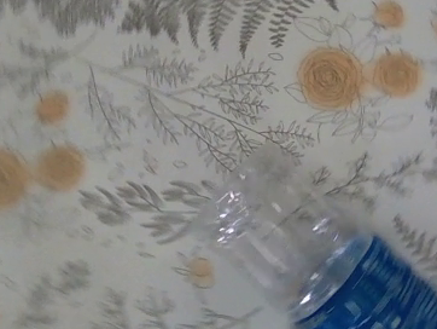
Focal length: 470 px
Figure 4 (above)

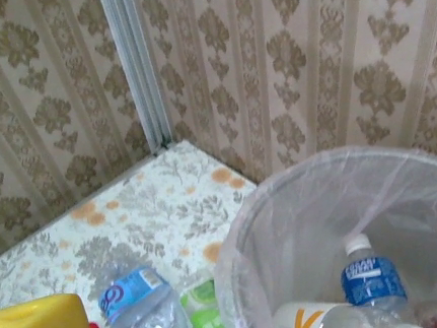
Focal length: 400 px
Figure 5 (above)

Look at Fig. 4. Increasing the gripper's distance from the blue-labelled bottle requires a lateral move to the left.
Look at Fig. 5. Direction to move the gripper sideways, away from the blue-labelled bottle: left.
